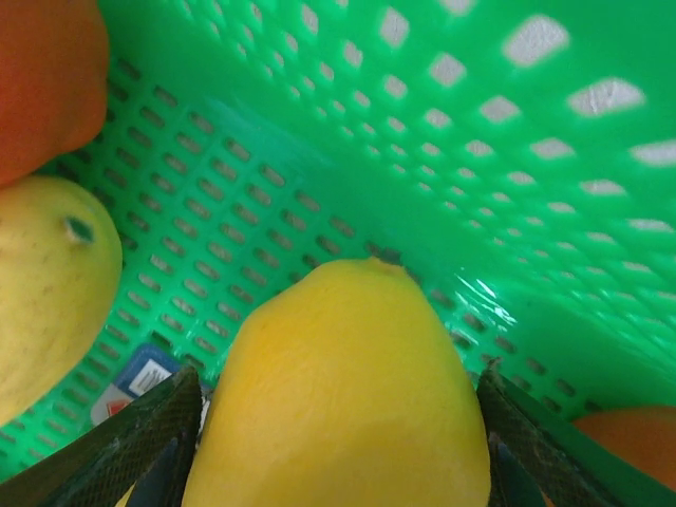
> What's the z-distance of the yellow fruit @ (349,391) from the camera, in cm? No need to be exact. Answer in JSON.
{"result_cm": 6}
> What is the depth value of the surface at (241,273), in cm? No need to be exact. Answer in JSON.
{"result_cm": 12}
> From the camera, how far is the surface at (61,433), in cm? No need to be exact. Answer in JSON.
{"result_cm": 13}
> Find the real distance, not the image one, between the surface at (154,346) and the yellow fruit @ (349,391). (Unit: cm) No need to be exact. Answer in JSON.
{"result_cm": 8}
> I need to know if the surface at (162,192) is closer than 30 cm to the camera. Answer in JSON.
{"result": true}
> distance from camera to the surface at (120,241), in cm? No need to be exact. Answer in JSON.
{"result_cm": 11}
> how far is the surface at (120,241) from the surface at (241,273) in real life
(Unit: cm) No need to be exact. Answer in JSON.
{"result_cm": 3}
